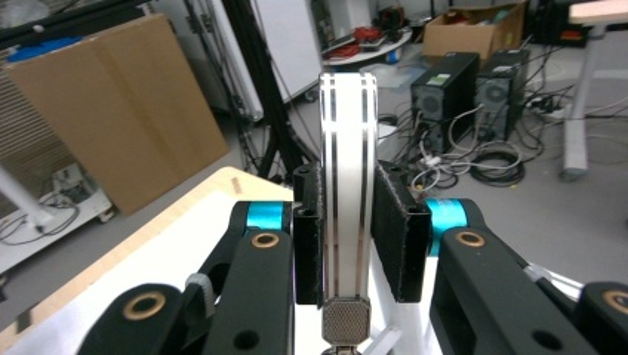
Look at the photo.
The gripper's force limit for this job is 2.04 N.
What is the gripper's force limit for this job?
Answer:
2.04 N
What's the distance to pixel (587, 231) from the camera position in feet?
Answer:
Approximately 3.5 ft
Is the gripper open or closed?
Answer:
The gripper is closed on an upright striped object.
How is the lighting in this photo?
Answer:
Bright indoor lighting
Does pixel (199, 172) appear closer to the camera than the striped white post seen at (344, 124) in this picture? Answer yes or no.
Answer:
No
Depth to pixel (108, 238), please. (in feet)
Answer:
Approximately 5.7 ft
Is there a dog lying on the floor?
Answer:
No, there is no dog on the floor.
